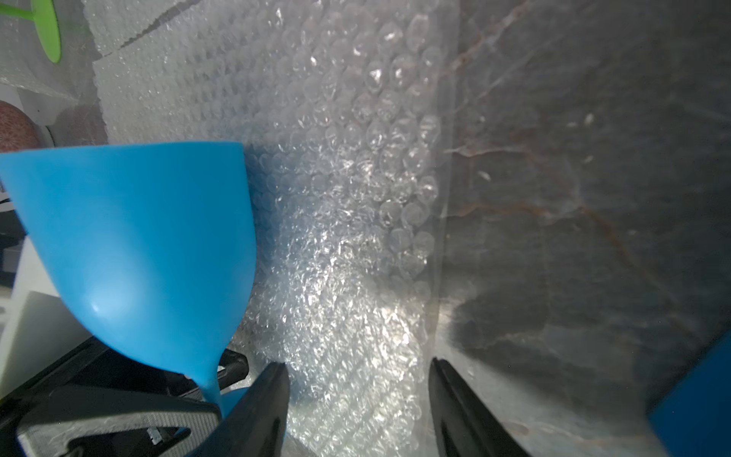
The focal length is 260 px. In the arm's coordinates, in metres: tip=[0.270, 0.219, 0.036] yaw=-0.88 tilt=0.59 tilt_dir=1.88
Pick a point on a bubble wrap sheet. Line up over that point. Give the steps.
Bubble wrap sheet: at (318, 81)
Spot straight below the gripper: (393, 329)
Error right in the picture ≈ -0.037 m
Error up in the picture ≈ 0.102 m
Picture right, in the arm's axes = (cos(yaw), sin(yaw)) = (cos(-0.88), sin(-0.88)) = (0.637, -0.771)
Picture up, in the arm's axes = (-sin(yaw), cos(yaw)) = (0.771, 0.637)
Move = error right × picture right + error up × picture up = -0.037 × (0.637, -0.771) + 0.102 × (0.771, 0.637) = (0.055, 0.094) m
Goal = tip + move = (0.270, 0.219) + (0.055, 0.094) = (0.325, 0.313) m
Length of the move = √(0.055² + 0.094²) = 0.109 m
Lined up to begin with (within 0.02 m)? 0.109 ≥ 0.02, so no
